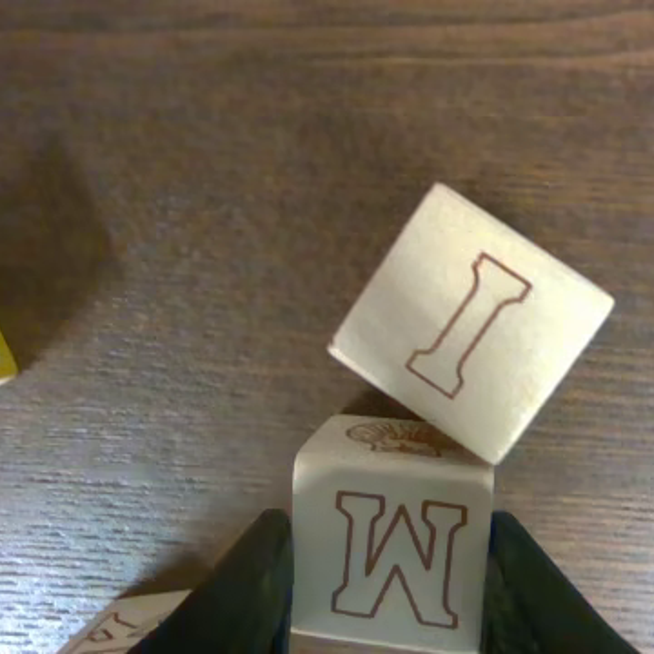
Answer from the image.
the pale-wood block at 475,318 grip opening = 30 mm
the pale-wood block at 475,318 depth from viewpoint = 85 mm
